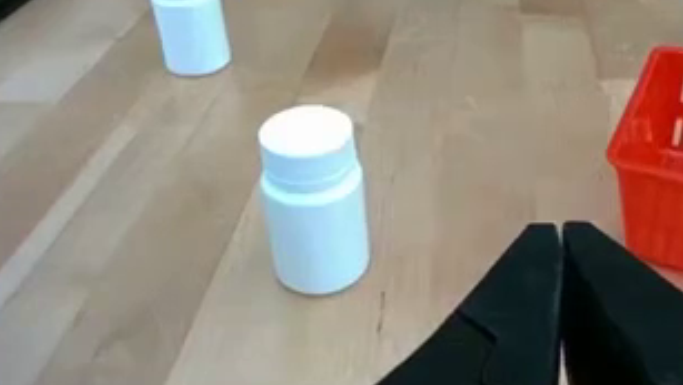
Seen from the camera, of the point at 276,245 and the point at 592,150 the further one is the point at 592,150.
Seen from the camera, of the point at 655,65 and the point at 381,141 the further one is the point at 381,141.
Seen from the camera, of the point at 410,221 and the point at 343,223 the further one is the point at 410,221.
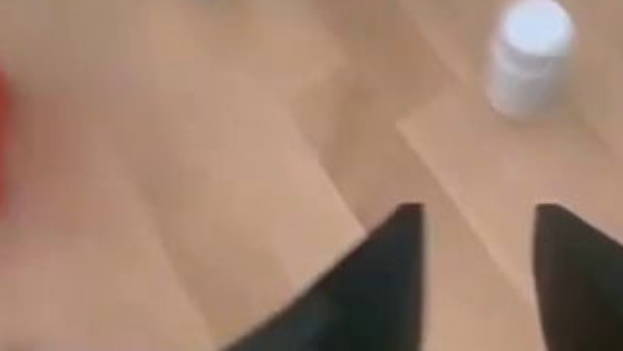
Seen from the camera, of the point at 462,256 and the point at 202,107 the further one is the point at 202,107.
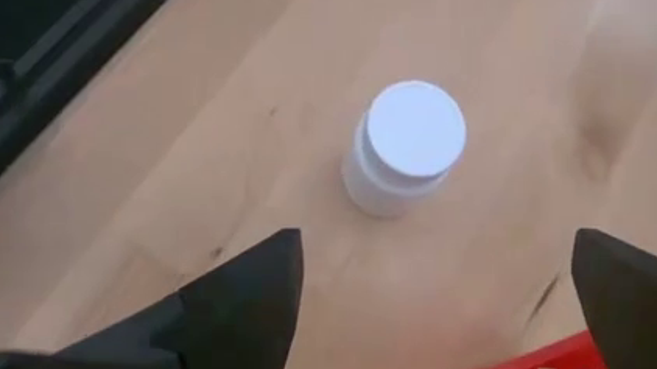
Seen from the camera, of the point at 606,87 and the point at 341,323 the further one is the point at 606,87.
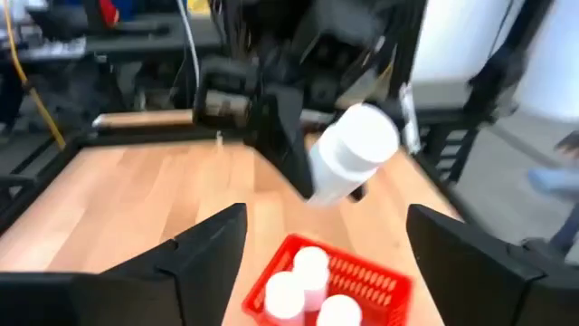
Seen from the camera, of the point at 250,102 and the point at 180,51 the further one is the point at 180,51.
